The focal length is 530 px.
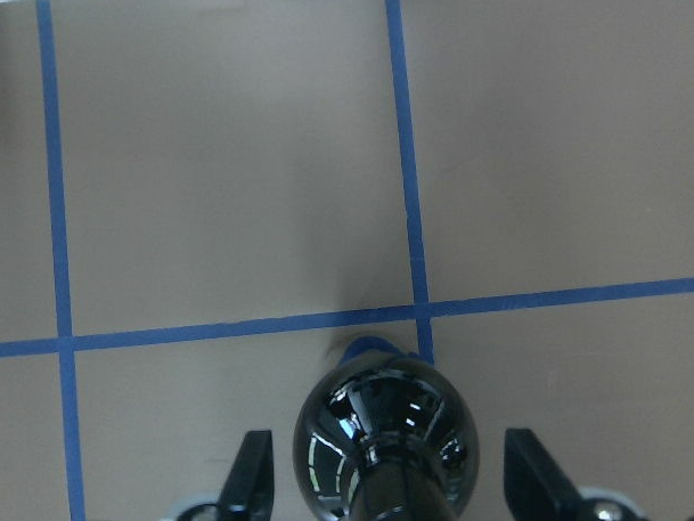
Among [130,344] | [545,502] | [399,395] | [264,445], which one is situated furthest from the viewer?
[130,344]

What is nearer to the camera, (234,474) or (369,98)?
(234,474)

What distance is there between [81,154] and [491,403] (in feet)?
1.075

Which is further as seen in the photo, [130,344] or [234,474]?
[130,344]

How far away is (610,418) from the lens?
1.163 feet

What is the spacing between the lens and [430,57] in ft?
1.203

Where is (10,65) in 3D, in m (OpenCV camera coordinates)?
(-0.234, -0.136, 0.366)

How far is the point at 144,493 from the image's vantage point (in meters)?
0.352

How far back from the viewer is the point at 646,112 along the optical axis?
1.197ft

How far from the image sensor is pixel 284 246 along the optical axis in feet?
1.182

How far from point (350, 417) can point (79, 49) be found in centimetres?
32.8

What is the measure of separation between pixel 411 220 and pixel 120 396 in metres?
0.230

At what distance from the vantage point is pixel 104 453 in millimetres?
353

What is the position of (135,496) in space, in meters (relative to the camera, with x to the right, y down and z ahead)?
(-0.142, 0.158, 0.352)

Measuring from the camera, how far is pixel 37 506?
351 millimetres

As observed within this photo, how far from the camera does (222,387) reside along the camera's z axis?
0.355m

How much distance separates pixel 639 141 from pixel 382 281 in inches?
7.99

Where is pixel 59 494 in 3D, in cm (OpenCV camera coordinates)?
(-19.2, 15.7, 35.2)

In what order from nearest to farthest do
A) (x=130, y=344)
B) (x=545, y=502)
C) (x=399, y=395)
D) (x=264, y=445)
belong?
(x=545, y=502)
(x=264, y=445)
(x=399, y=395)
(x=130, y=344)

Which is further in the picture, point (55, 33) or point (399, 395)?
point (55, 33)

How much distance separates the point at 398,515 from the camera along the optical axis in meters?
0.143

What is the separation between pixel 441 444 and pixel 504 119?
0.249 m

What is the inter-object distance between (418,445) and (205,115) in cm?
27.4
